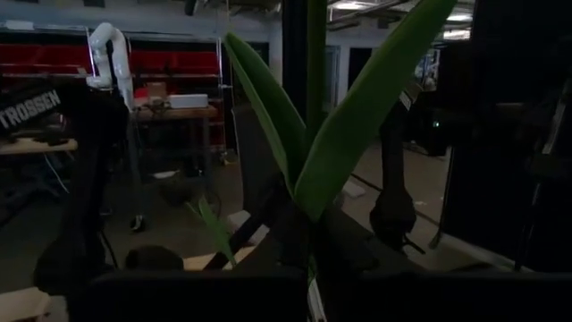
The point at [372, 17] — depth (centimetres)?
496.1 centimetres.
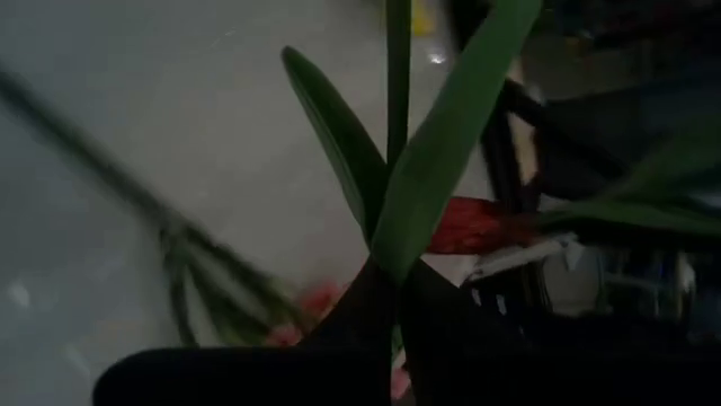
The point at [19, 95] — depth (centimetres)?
17.6 centimetres.
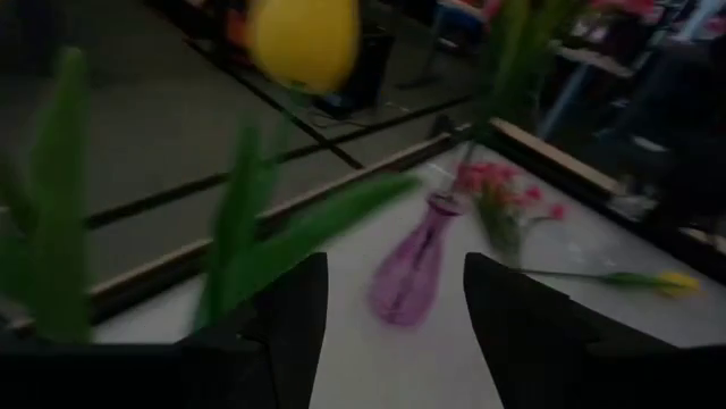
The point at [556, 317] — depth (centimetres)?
6.7 centimetres.
